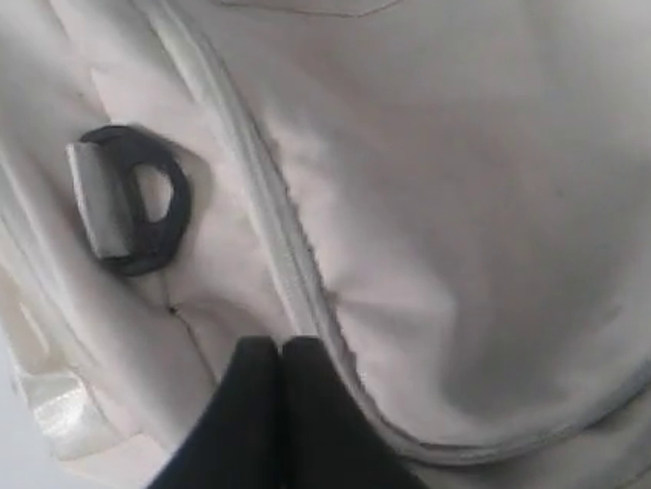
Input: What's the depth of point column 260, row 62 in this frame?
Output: 0.270 m
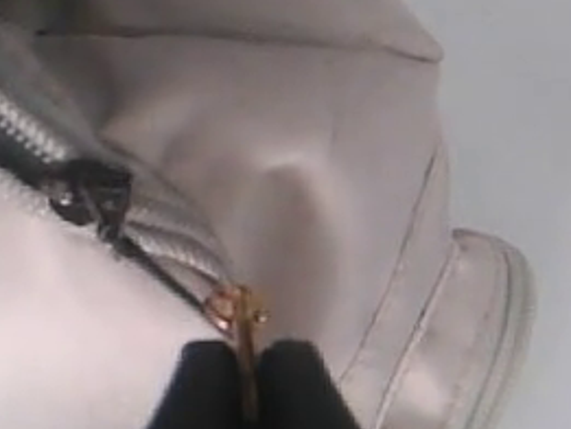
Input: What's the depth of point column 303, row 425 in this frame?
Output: 0.096 m
